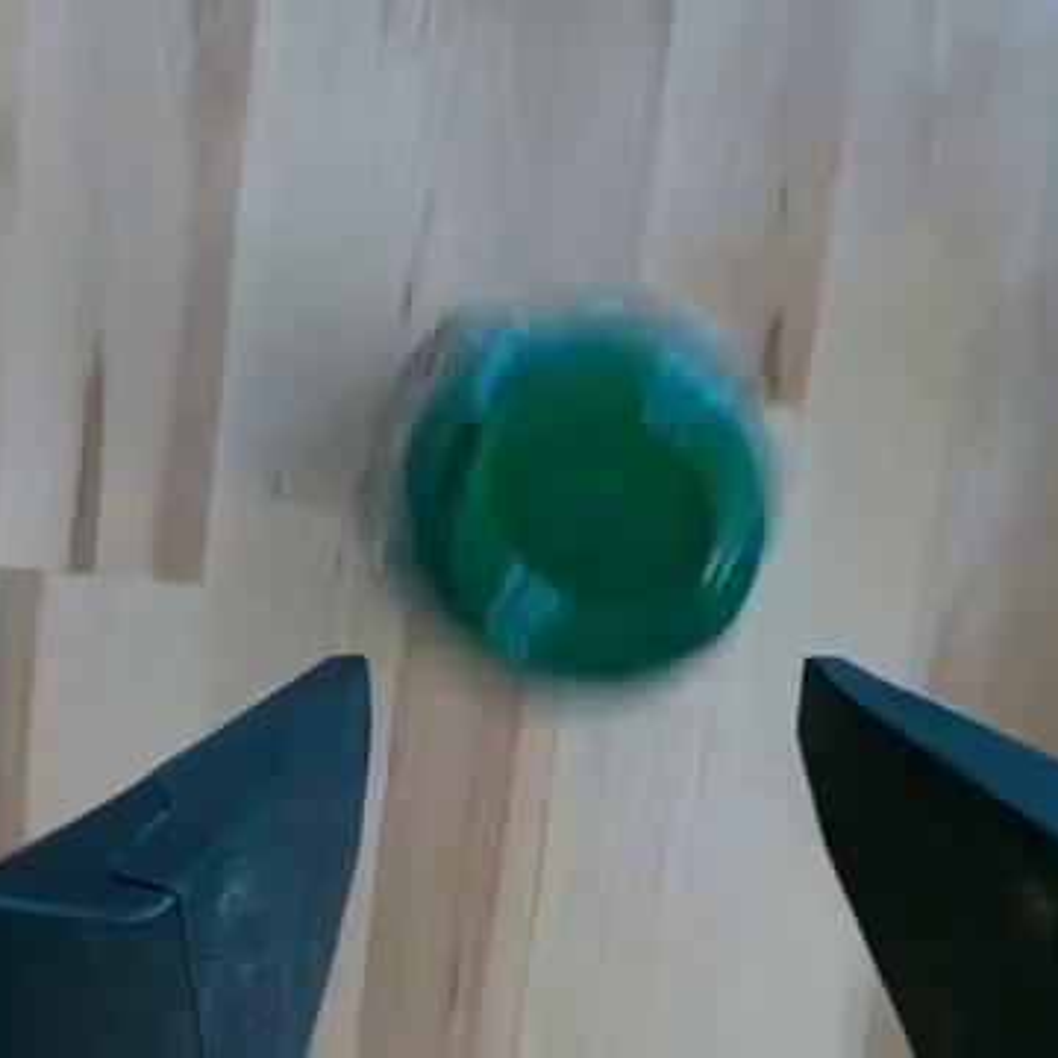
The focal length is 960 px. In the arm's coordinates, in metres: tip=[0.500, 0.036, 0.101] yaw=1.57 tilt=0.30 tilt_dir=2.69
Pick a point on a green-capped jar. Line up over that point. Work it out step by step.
Green-capped jar: pixel (577, 521)
Where the gripper would land: (591, 695)
Offset right in the image ≈ -0.003 m
Offset up in the image ≈ 0.021 m
Image right, in the arm's axes = (cos(yaw), sin(yaw)) = (cos(1.57), sin(1.57)) = (0.001, 1.000)
Image up, in the arm's axes = (-sin(yaw), cos(yaw)) = (-1.000, 0.001)
Move = offset right * image right + offset up * image up = -0.003 * (0.001, 1.000) + 0.021 * (-1.000, 0.001) = (-0.021, -0.003) m
Target = tip + move = (0.500, 0.036) + (-0.021, -0.003) = (0.479, 0.033) m
Distance to move = sqrt((-0.021)^2 + (-0.003)^2) = 0.021 m
Lined up before the move (within 0.02 m)? 0.021 >= 0.02, so no
